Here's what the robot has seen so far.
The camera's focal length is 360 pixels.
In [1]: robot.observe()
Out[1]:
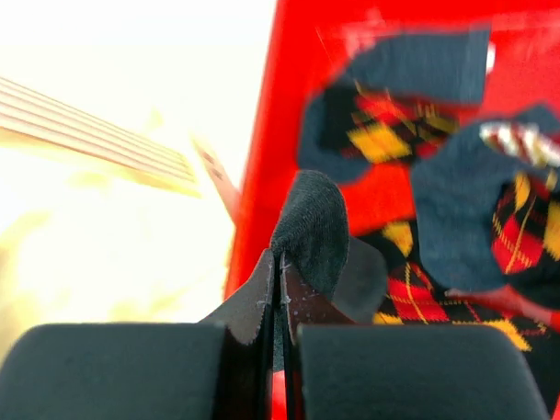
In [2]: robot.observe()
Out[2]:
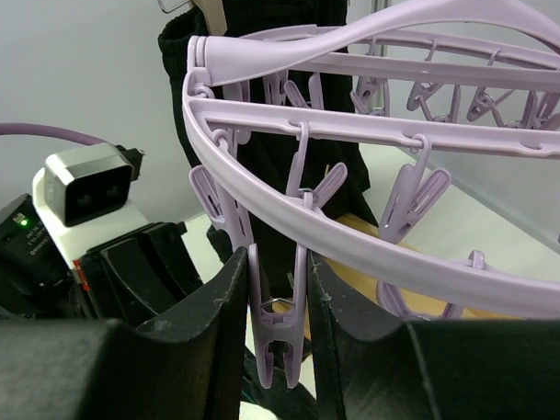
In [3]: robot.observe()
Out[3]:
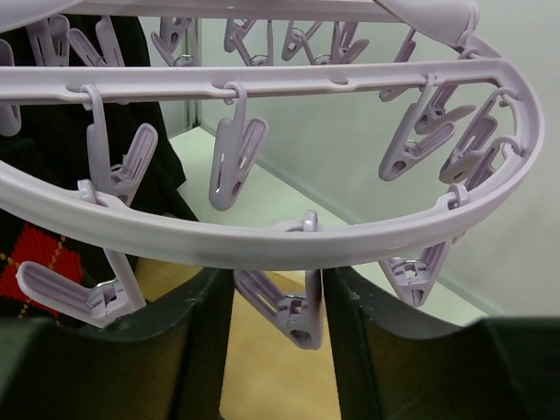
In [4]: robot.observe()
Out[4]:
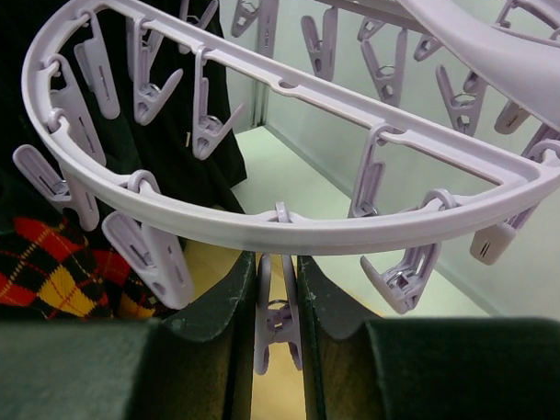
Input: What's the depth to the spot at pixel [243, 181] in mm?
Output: 725 mm
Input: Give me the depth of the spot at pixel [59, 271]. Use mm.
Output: 198 mm
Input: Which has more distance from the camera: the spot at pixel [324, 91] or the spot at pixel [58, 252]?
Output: The spot at pixel [58, 252]
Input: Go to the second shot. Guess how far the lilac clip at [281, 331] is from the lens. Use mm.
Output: 150 mm
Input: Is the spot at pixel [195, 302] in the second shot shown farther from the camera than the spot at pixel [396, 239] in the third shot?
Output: Nope
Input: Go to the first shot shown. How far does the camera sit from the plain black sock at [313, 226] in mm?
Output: 148 mm
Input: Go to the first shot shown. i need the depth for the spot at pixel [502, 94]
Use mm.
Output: 306 mm
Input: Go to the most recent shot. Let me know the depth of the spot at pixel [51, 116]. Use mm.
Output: 157 mm
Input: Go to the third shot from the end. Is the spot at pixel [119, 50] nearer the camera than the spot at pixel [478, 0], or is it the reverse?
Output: The spot at pixel [478, 0]
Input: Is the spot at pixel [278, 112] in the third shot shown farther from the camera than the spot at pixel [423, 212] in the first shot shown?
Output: Yep
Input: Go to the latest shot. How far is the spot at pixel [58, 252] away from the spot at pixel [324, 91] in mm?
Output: 162 mm
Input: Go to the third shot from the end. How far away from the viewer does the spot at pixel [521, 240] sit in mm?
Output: 643 mm
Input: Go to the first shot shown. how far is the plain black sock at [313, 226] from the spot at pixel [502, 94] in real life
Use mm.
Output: 262 mm
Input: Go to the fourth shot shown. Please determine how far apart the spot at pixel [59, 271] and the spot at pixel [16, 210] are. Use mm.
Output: 44 mm
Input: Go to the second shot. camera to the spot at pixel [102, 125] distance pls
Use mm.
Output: 625 mm
